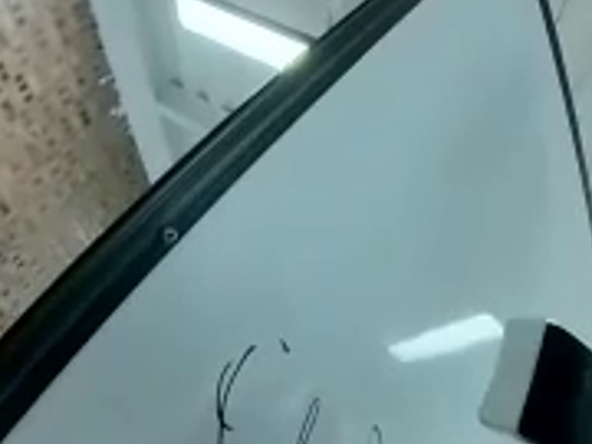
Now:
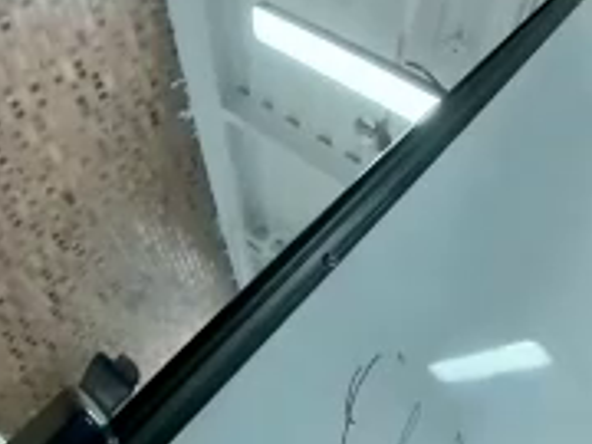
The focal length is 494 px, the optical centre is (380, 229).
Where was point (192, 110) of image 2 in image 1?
[124, 106]
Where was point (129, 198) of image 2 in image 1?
[66, 203]
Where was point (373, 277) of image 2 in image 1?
[236, 251]
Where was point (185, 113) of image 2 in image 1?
[117, 110]
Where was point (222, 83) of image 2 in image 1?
[153, 77]
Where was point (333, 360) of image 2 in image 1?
[193, 351]
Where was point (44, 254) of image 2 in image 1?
out of view
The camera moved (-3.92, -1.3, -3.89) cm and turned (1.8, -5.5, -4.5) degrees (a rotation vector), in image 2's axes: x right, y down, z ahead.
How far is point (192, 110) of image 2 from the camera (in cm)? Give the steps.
Same point in image 1: (124, 106)
Lens distortion: too large to triangulate
Depth by eye ≈ 293.7 cm
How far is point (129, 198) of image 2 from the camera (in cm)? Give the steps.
Same point in image 1: (66, 203)
Lens distortion: too large to triangulate
Depth by eye ≈ 286.4 cm
